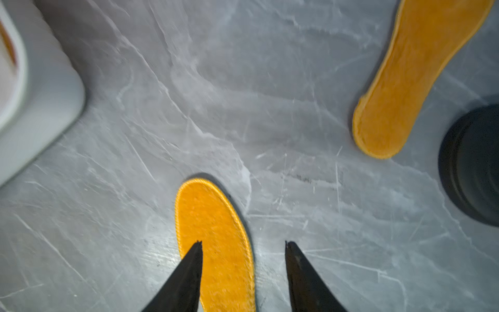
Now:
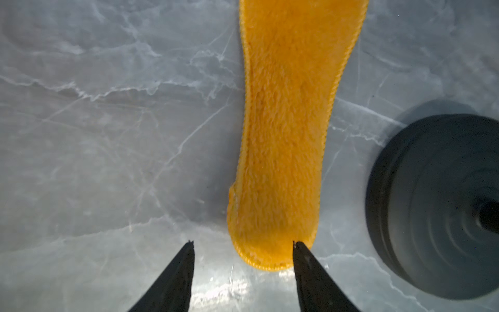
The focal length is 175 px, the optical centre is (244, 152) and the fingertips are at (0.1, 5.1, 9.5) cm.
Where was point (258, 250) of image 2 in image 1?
[367, 136]
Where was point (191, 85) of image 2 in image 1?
[355, 37]
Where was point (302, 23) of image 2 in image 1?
[439, 18]
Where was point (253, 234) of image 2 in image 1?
[367, 126]
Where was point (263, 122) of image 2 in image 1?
[397, 65]
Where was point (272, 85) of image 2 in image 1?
[409, 46]
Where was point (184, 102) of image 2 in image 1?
[348, 44]
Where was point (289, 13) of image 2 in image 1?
[432, 11]
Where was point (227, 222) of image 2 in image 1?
[352, 116]
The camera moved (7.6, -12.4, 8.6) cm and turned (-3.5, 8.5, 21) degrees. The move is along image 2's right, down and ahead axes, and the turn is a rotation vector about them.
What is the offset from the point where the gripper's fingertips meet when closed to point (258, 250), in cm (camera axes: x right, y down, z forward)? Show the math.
Same point in image 1: (367, 136)
Lens distortion: small
Without the rotation = (367, 136) rotated by (3.5, -8.5, -21) degrees = (319, 91)
Parallax in y = 91 - 250 = -159 px
Pixels from centre = 91 - 152 = -61 px
Depth = (focal length * move down - pixels from centre * move ahead) / parallax = (175 * (-12.4) - (-61) * 8.6) / (-159) = (-2170 - (-524.6)) / (-159) = -1645.4 / (-159) = 10.3 cm
Right of the camera: about 0.9 cm
Down from the camera: about 5.4 cm
Offset = (right, down, depth) - fingertips = (0.9, 5.4, 10.3) - (0.1, 5.1, 9.5) = (0.8, 0.3, 0.8) cm
Between the fingers? maybe
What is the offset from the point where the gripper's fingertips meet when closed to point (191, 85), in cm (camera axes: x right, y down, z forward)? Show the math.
Same point in image 1: (355, 37)
Lens distortion: small
Without the rotation = (355, 37) rotated by (3.5, -8.5, -21) degrees = (278, 1)
Parallax in x = 278 - 191 = 87 px
Pixels from centre = 278 - 244 = 34 px
Depth = (focal length * move right - pixels from centre * move ahead) / parallax = (175 * 7.6 - 34 * 8.6) / 87 = (1330 - 292.4) / 87 = 1037.6 / 87 = 11.9 cm
Right of the camera: about -3.6 cm
Down from the camera: about -4.3 cm
Offset = (right, down, depth) - fingertips = (-3.6, -4.3, 11.9) - (0.1, 5.1, 9.5) = (-3.7, -9.4, 2.4) cm
Between the fingers? no
